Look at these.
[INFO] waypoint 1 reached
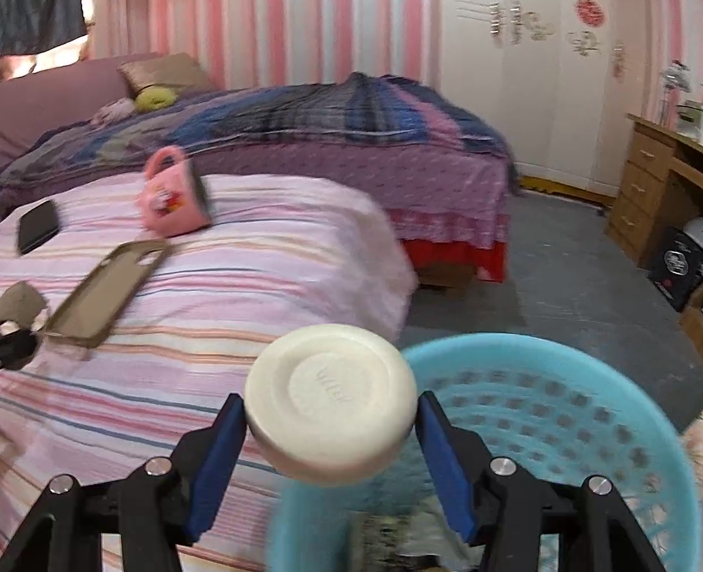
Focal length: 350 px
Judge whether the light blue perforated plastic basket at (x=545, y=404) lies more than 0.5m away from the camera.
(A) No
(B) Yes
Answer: A
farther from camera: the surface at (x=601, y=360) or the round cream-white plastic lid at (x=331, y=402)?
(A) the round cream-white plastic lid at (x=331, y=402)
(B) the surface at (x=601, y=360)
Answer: B
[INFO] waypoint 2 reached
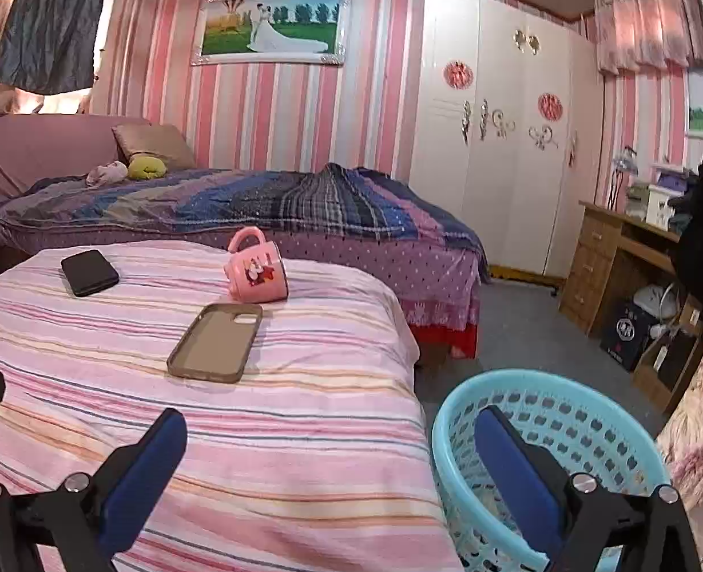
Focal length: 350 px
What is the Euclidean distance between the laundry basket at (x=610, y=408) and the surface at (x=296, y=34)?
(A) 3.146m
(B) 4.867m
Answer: A
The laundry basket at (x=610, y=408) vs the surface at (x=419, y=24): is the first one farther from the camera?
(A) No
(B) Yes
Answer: A
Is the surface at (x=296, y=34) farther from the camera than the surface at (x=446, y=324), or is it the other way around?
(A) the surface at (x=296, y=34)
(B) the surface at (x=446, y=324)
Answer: A
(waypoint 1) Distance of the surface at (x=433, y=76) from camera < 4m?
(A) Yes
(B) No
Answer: A
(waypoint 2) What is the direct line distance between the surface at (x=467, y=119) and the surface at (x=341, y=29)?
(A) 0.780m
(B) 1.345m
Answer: B
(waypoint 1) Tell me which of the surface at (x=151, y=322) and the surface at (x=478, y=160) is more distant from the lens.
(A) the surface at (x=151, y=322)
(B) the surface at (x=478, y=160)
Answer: B
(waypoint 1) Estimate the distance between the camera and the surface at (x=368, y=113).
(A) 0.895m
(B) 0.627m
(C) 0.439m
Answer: A
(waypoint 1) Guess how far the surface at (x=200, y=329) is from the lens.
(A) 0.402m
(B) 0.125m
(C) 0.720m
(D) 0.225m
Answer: D
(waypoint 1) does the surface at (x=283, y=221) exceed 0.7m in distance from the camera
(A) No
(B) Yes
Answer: A
